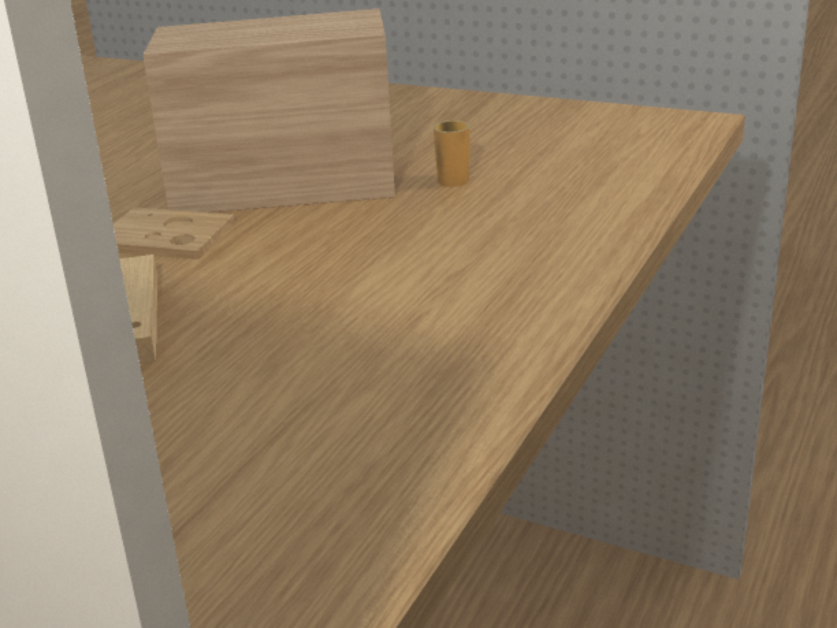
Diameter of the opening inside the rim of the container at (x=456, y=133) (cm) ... 2.8 cm
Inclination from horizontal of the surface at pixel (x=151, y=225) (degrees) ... 0 deg
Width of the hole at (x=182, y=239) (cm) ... 2.1 cm
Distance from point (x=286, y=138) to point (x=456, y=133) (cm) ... 14.9 cm
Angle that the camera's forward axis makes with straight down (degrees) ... 61 deg
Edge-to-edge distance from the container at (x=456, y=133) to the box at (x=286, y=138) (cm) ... 3.9 cm
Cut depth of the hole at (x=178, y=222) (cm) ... 0.4 cm
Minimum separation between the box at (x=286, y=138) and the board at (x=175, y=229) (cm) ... 0.5 cm
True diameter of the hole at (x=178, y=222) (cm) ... 2.6 cm
